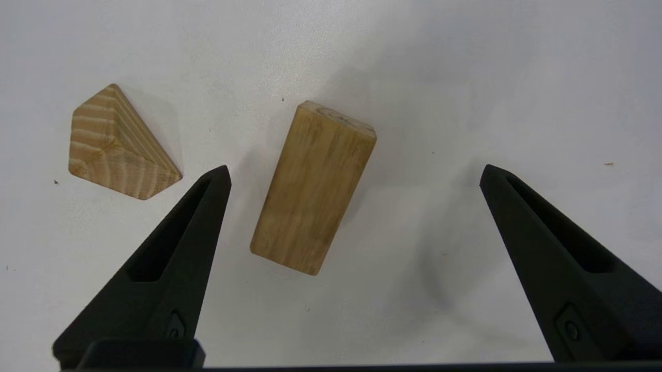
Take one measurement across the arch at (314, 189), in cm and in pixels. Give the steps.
Real size ≈ 2.8 cm
Edge pixels: (274, 174), (348, 203)
Apparent size = √((348 - 274)² + (203 - 174)²) = 79 px
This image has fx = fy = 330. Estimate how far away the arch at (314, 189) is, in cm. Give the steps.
Depth = focal length × real size / apparent size = 330 × 2.8 / 79 = 11.7 cm
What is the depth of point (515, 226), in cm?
10.2
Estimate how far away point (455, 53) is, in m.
0.129
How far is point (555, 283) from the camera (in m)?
0.083
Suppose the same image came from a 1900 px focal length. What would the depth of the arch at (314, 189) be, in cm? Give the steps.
Depth = focal length × real size / apparent size = 1900 × 2.8 / 79 = 67.3 cm
